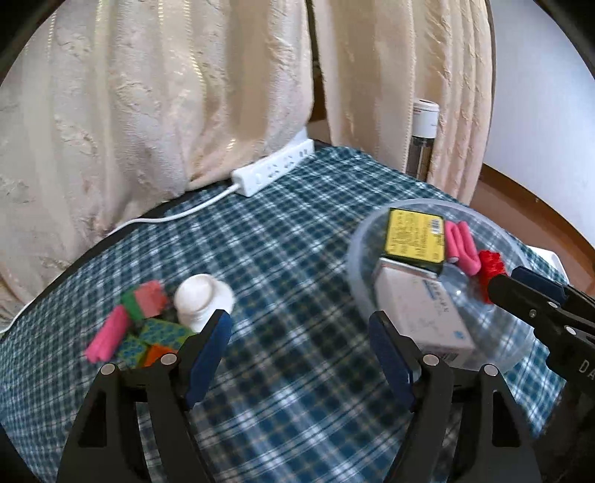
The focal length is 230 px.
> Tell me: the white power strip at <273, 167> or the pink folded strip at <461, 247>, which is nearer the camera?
the pink folded strip
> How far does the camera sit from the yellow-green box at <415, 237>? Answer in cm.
around 20.5cm
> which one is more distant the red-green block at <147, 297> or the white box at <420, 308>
the red-green block
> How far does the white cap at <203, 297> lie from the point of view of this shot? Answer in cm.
around 20.7cm
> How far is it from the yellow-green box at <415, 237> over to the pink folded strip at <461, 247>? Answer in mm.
around 74mm
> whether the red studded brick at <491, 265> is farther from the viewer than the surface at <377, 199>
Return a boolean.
false
